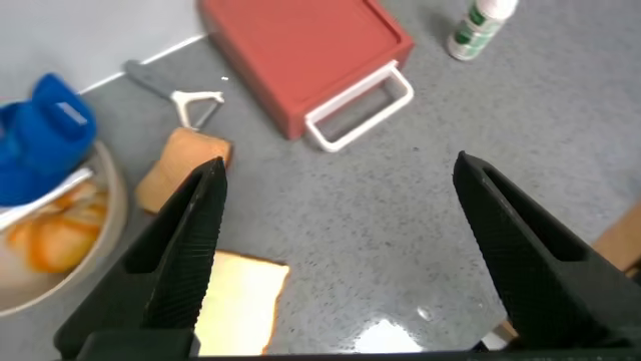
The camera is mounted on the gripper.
- the handle at (388, 71) width, estimated: 2.3 inches
- camera range to the red box: 16.2 inches
- the handle at (388, 71) distance to camera: 17.2 inches
